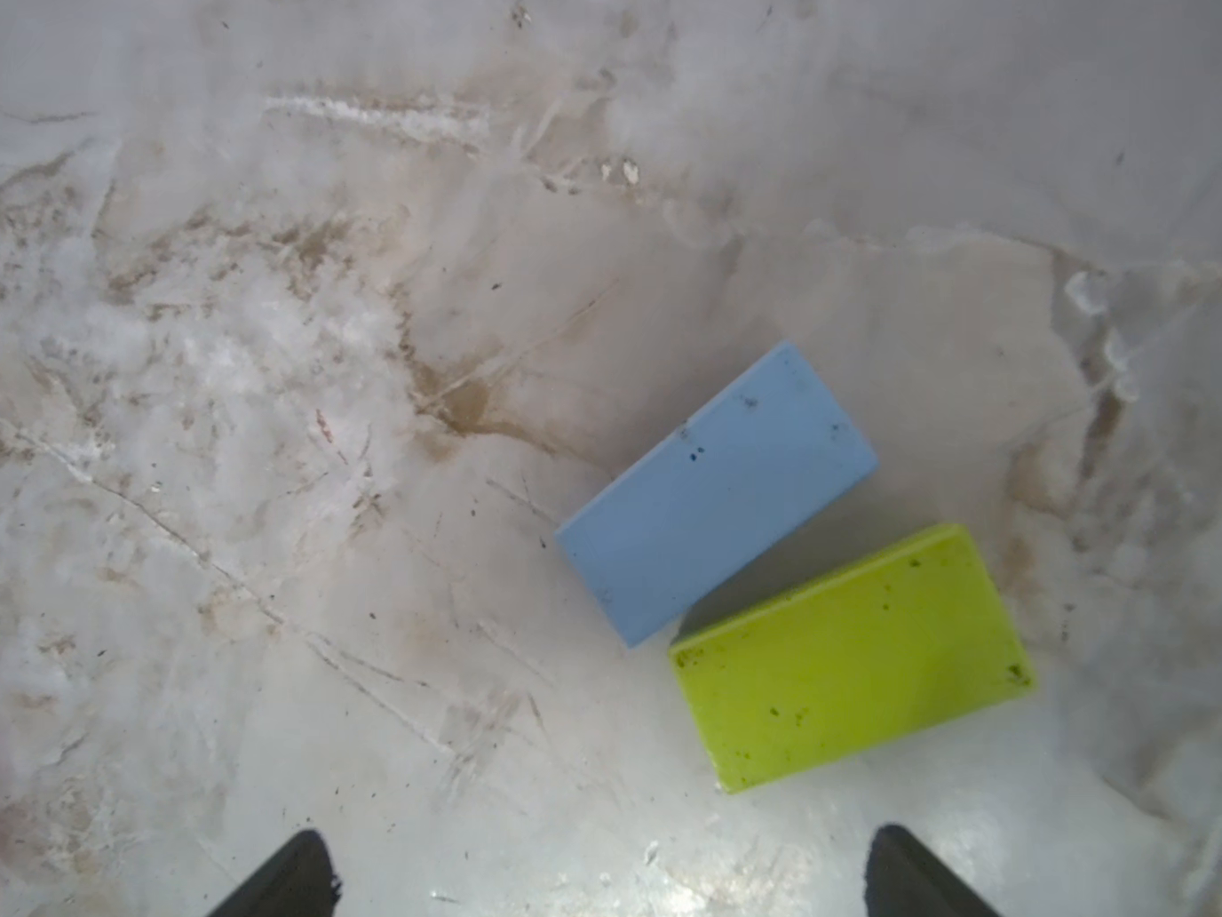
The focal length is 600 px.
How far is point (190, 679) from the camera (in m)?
0.176
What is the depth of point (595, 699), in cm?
14.2
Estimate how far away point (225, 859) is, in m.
0.174
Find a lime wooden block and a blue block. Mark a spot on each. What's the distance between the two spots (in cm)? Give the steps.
Lime wooden block: at (889, 647), depth ≈ 11.1 cm
Blue block: at (758, 462), depth ≈ 11.7 cm
Difference in the image plane ≈ 4.0 cm
Depth difference = 11.7 - 11.1 = 0.6 cm
Straight-line distance = √(difference in the image plane² + depth difference²) = √(4.0² + 0.6²) = 4.0 cm
